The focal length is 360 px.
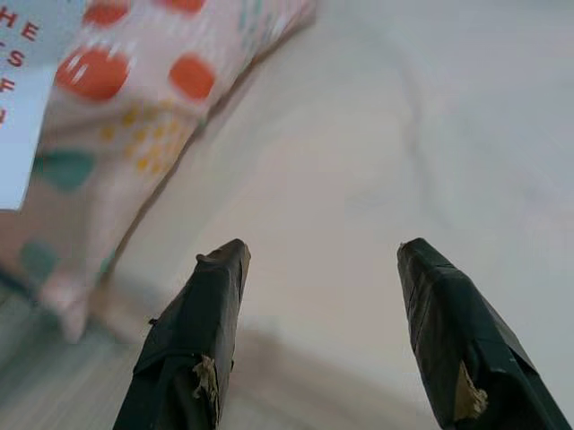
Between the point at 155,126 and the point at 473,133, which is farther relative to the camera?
the point at 473,133

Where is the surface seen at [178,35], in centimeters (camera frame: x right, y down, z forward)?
(-13.2, -21.3, 43.8)

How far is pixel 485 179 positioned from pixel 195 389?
0.448m

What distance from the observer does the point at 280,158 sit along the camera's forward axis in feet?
1.493

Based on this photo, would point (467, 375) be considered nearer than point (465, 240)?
Yes

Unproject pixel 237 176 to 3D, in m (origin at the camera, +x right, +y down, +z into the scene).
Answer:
(-0.060, -0.042, 0.436)

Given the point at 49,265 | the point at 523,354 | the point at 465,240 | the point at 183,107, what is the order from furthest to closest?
the point at 183,107
the point at 465,240
the point at 49,265
the point at 523,354

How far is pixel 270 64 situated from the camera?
1.914 ft

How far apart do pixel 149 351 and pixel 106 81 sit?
387 millimetres

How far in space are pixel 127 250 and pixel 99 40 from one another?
0.750ft

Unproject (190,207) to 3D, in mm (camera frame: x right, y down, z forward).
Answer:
(-109, -5, 412)

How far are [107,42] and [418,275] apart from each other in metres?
0.429

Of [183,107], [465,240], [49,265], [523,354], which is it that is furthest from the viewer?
[183,107]

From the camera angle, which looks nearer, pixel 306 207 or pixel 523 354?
pixel 523 354

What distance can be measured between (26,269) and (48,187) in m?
0.075

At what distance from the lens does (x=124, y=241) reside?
395 mm

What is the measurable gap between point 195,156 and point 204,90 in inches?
3.54

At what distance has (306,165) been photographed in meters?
0.449

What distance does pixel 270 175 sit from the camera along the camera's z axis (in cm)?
43.8

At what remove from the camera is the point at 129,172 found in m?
0.382

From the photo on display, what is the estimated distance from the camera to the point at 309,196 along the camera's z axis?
0.421m

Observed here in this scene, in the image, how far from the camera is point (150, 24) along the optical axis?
42.3 cm

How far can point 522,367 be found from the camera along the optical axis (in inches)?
2.54
